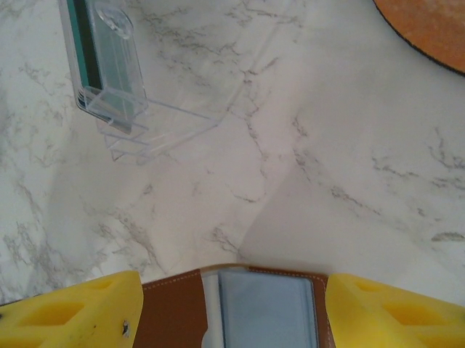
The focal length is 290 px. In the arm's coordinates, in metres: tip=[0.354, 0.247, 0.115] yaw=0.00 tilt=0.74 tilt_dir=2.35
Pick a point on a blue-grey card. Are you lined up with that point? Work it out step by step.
Blue-grey card: pixel (265, 308)
Spot straight below the gripper: (322, 243)
Offset right in the image ≈ -0.038 m
Offset up in the image ≈ -0.046 m
Image right, in the arm's axes = (cos(yaw), sin(yaw)) = (cos(0.00), sin(0.00)) = (1.000, 0.000)
Image up, in the arm's axes = (-sin(yaw), cos(yaw)) = (0.000, 1.000)
Move = offset right * image right + offset up * image up = -0.038 * (1.000, 0.000) + (-0.046) * (0.000, 1.000) = (-0.038, -0.046) m
New position = tip + move = (0.354, 0.247) + (-0.038, -0.046) = (0.316, 0.201) m
Length of the move = sqrt((-0.038)^2 + (-0.046)^2) = 0.060 m
Lined up (within 0.02 m)? 0.060 >= 0.02, so no
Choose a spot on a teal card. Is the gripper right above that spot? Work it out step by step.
Teal card: pixel (87, 43)
Spot straight below the gripper: (322, 243)
Offset right in the image ≈ -0.108 m
Offset up in the image ≈ 0.118 m
Image right, in the arm's axes = (cos(yaw), sin(yaw)) = (cos(0.00), sin(0.00)) = (1.000, 0.000)
Image up, in the arm's axes = (-sin(yaw), cos(yaw)) = (0.000, 1.000)
Move = offset right * image right + offset up * image up = -0.108 * (1.000, 0.000) + 0.118 * (0.000, 1.000) = (-0.108, 0.118) m
New position = tip + move = (0.354, 0.247) + (-0.108, 0.118) = (0.246, 0.365) m
Length of the move = sqrt((-0.108)^2 + 0.118^2) = 0.160 m
Lined up (within 0.02 m)? 0.160 >= 0.02, so no
